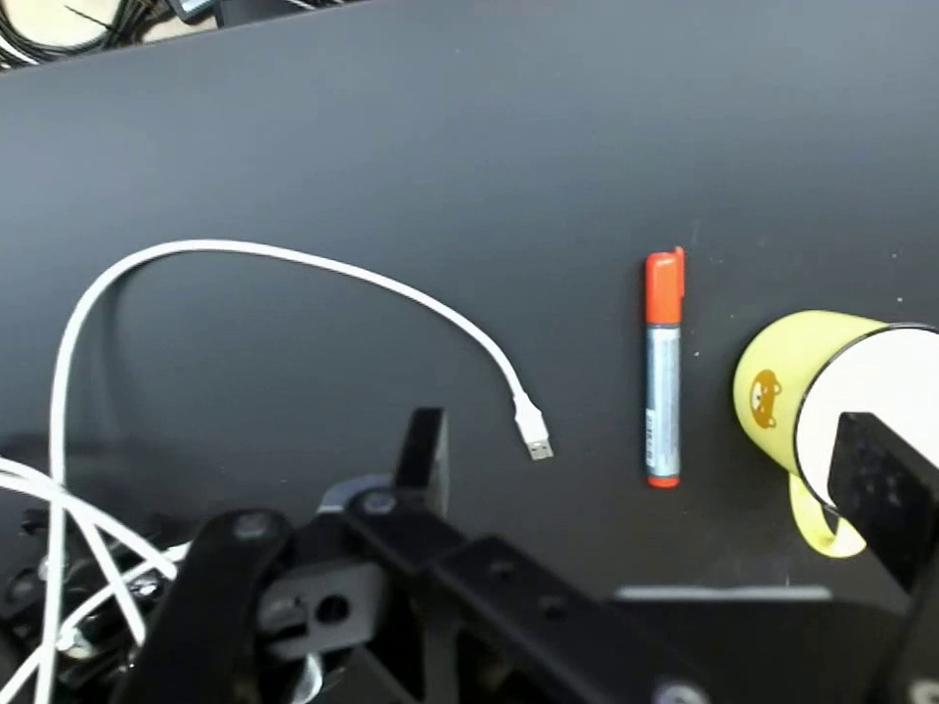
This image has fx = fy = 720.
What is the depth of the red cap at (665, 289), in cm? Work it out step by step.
True size ≈ 3.7 cm
Edges: (665, 252), (665, 324)
Apparent size = 324 - 252 = 72 px
Depth = focal length * true size / apparent size = 720 * 3.7 / 72 = 37.0 cm
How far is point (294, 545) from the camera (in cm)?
10.8
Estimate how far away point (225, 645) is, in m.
0.08
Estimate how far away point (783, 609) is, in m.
0.09
